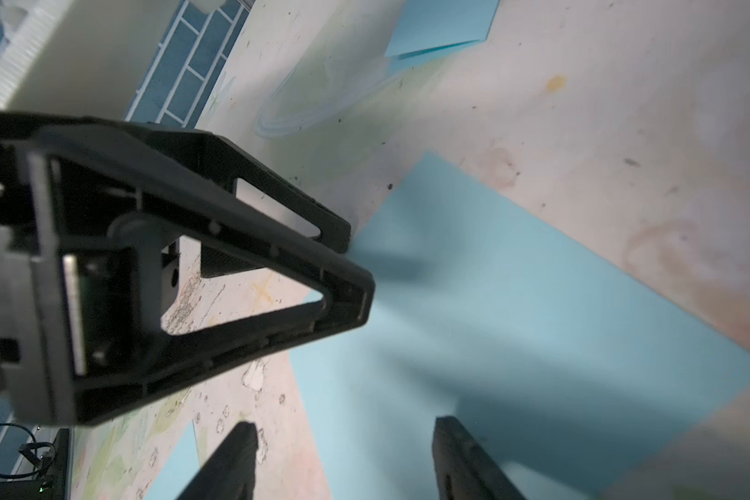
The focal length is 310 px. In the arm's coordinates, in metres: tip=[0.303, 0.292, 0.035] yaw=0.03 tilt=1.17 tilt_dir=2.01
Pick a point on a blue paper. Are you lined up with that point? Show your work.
Blue paper: pixel (451, 5)
Going straight down, the gripper lands at: (388, 435)
Error right in the picture ≈ 0.063 m
Error up in the picture ≈ 0.187 m
Picture right, in the arm's axes = (cos(yaw), sin(yaw)) = (cos(0.03), sin(0.03)) = (1.000, 0.030)
Picture up, in the arm's axes = (-sin(yaw), cos(yaw)) = (-0.030, 1.000)
Move = error right * picture right + error up * picture up = 0.063 * (1.000, 0.030) + 0.187 * (-0.030, 1.000) = (0.057, 0.189) m
Target = tip + move = (0.303, 0.292) + (0.057, 0.189) = (0.360, 0.481) m
Length of the move = sqrt(0.057^2 + 0.189^2) = 0.197 m
Lined up (within 0.02 m)? 0.197 >= 0.02, so no
